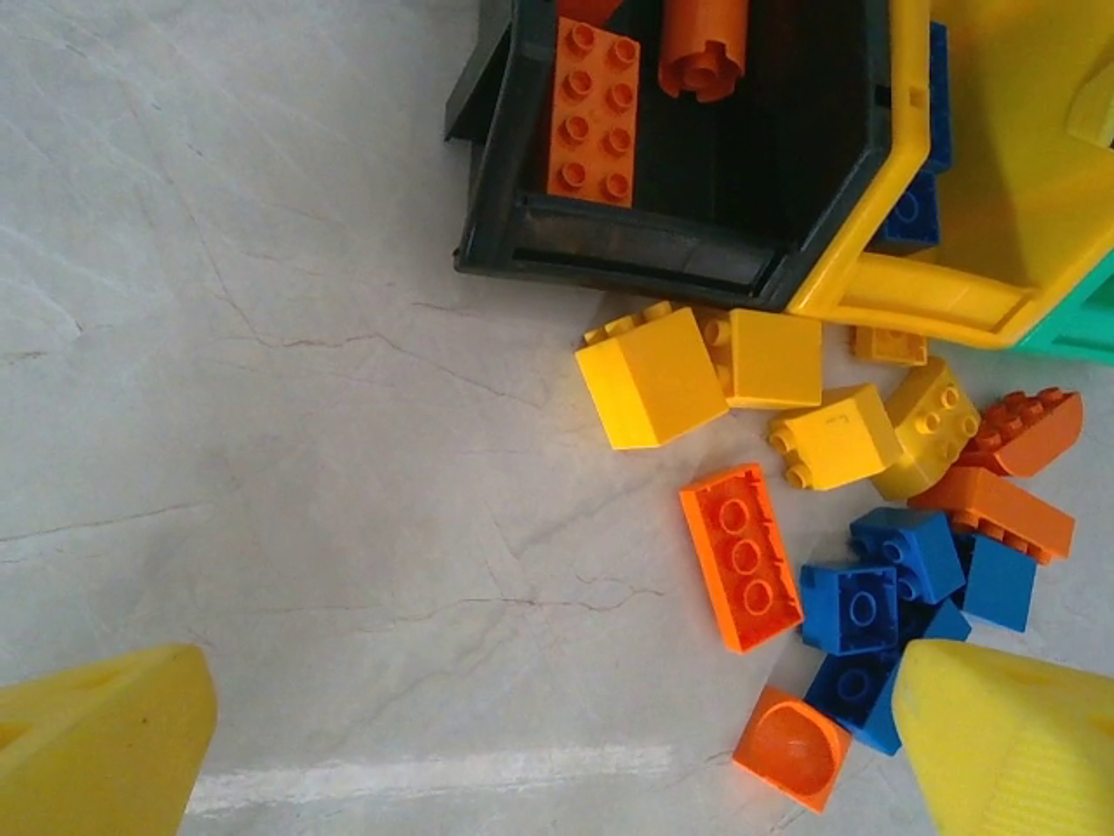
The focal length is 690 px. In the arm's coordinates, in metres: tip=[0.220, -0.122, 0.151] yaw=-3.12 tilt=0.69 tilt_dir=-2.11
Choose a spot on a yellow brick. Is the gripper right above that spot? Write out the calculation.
Yellow brick: at (648, 370)
Spot straight below the gripper: (377, 577)
Offset right in the picture ≈ 0.078 m
Offset up in the picture ≈ 0.065 m
Picture right, in the arm's axes = (cos(yaw), sin(yaw)) = (cos(-3.12), sin(-3.12)) = (-1.000, -0.022)
Picture up, in the arm's axes = (-sin(yaw), cos(yaw)) = (0.022, -1.000)
Move = offset right × picture right + offset up × picture up = 0.078 × (-1.000, -0.022) + 0.065 × (0.022, -1.000) = (-0.077, -0.067) m
Goal = tip + move = (0.220, -0.122) + (-0.077, -0.067) = (0.143, -0.189) m
Length of the move = √((-0.077)² + (-0.067)²) = 0.102 m
Lined up (within 0.02 m)? 0.102 ≥ 0.02, so no
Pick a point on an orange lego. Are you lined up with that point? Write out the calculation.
Orange lego: at (728, 512)
Spot straight below the gripper: (377, 577)
Offset right in the picture ≈ 0.127 m
Offset up in the picture ≈ 0.019 m
Picture right, in the arm's axes = (cos(yaw), sin(yaw)) = (cos(-3.12), sin(-3.12)) = (-1.000, -0.022)
Picture up, in the arm's axes = (-sin(yaw), cos(yaw)) = (0.022, -1.000)
Move = offset right × picture right + offset up × picture up = 0.127 × (-1.000, -0.022) + 0.019 × (0.022, -1.000) = (-0.127, -0.022) m
Goal = tip + move = (0.220, -0.122) + (-0.127, -0.022) = (0.093, -0.144) m
Length of the move = √((-0.127)² + (-0.022)²) = 0.129 m
Lined up (within 0.02 m)? 0.129 ≥ 0.02, so no
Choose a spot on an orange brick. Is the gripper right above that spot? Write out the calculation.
Orange brick: at (1027, 431)
Spot straight below the gripper: (377, 577)
Offset right in the picture ≈ 0.265 m
Offset up in the picture ≈ 0.051 m
Picture right, in the arm's axes = (cos(yaw), sin(yaw)) = (cos(-3.12), sin(-3.12)) = (-1.000, -0.022)
Picture up, in the arm's axes = (-sin(yaw), cos(yaw)) = (0.022, -1.000)
Move = offset right × picture right + offset up × picture up = 0.265 × (-1.000, -0.022) + 0.051 × (0.022, -1.000) = (-0.264, -0.057) m
Goal = tip + move = (0.220, -0.122) + (-0.264, -0.057) = (-0.044, -0.179) m
Length of the move = √((-0.264)² + (-0.057)²) = 0.270 m
Lined up (within 0.02 m)? 0.270 ≥ 0.02, so no
